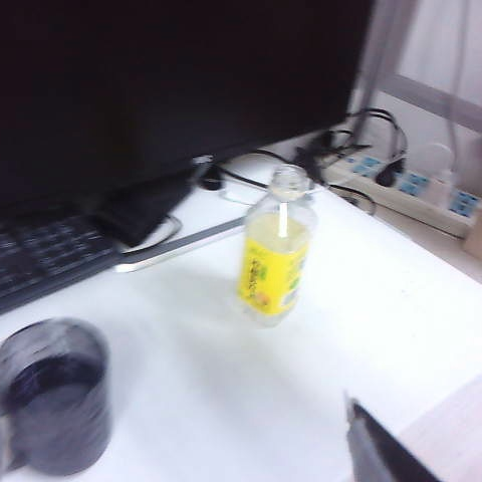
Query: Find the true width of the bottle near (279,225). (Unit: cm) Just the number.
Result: 5.7
